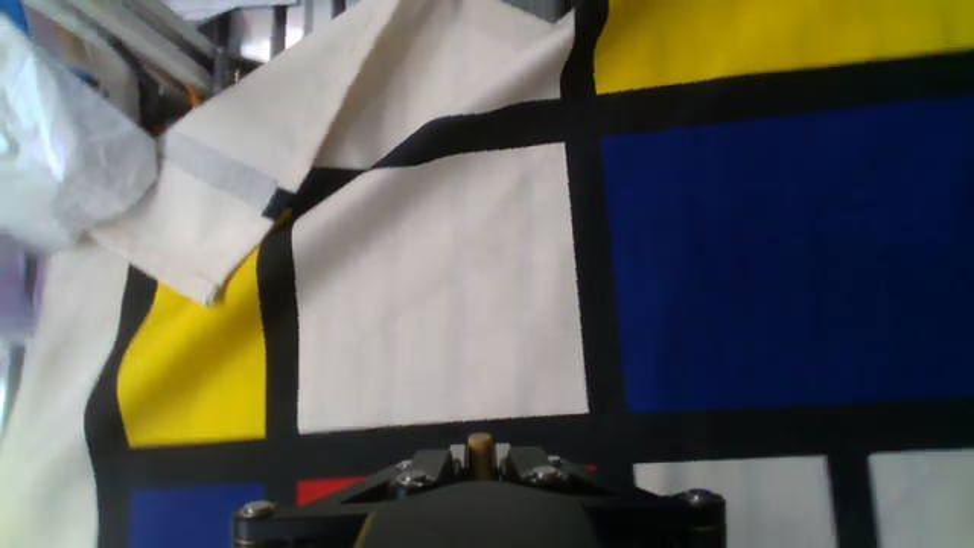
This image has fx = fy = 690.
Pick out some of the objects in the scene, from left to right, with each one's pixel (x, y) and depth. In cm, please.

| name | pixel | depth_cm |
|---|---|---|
| white plastic bag | [70, 162] | 37.4 |
| colorful geometric cloth | [725, 247] | 37.6 |

